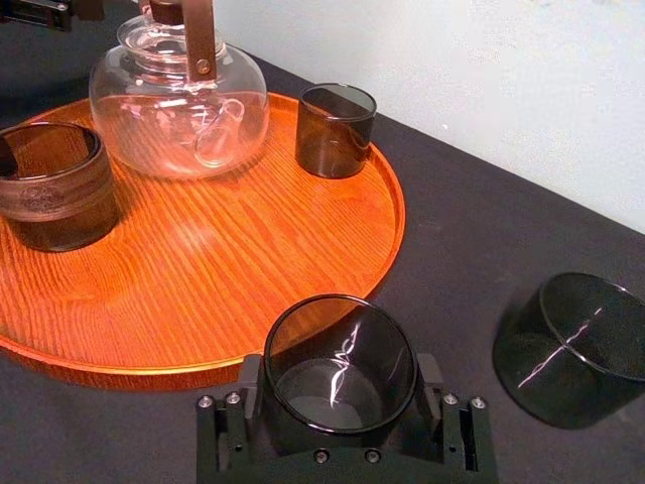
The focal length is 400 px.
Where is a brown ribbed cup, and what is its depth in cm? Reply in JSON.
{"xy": [50, 188], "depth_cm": 22.4}
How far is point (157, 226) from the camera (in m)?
0.287
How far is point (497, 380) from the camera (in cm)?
23.1
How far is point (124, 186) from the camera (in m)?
0.315
